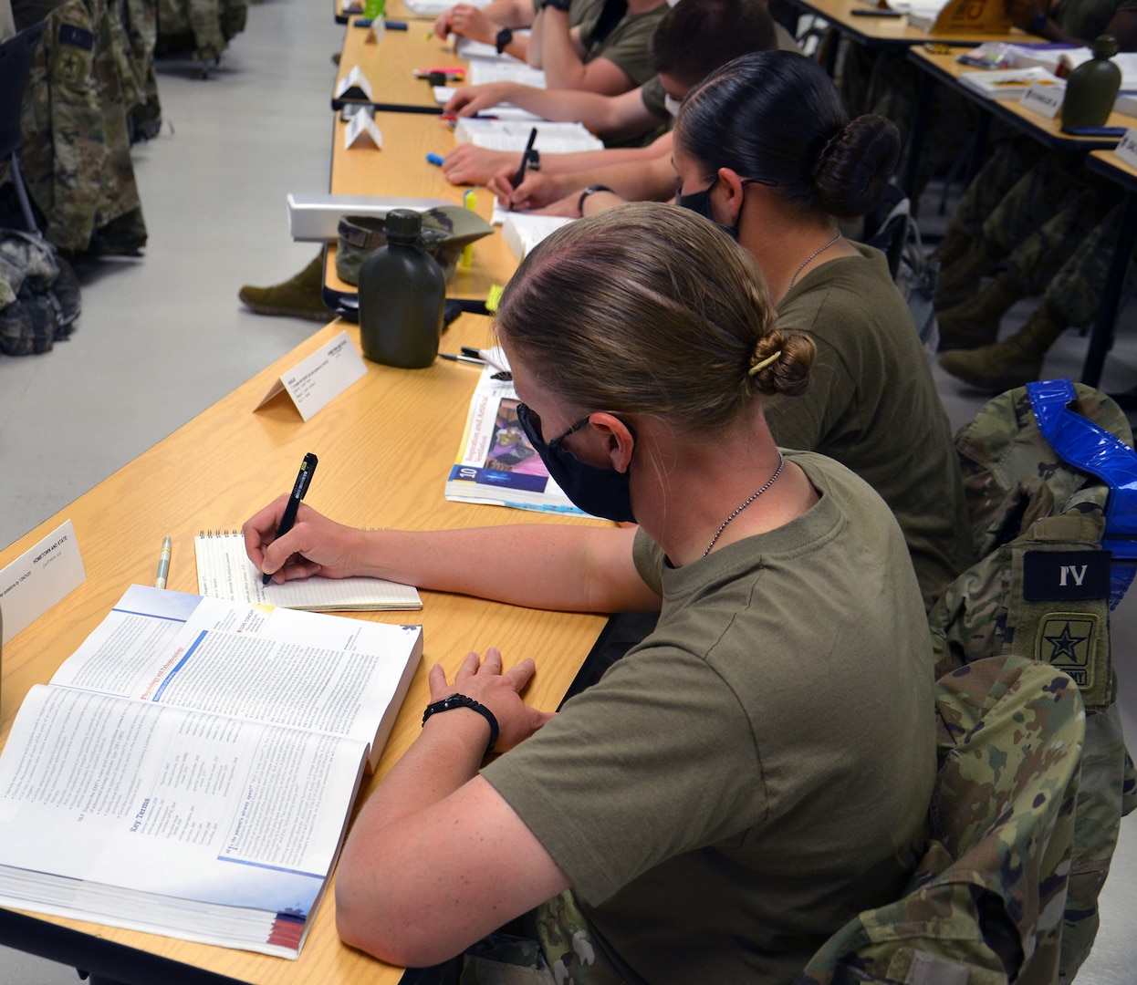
how wide is the combat boot @ 1007,355, more than 0.77 feet?
A: Yes B: No
Answer: B
What's the distance between the spiral notebook @ 291,595 and the combat boot @ 1007,355?
A: 13 feet B: 7 feet
Answer: B
teleop here, will the ballpoint pen @ 295,500 fit between the pads at 0.08 feet open?
A: Yes B: No
Answer: A
Tell me: the combat boot @ 1007,355 or the spiral notebook, which is nearer the camera?
A: the combat boot B: the spiral notebook
Answer: B
Along the viewing direction, how far away is the ballpoint pen @ 295,500?
A: 5 feet B: 3 feet C: 9 feet D: 2 feet
Answer: A
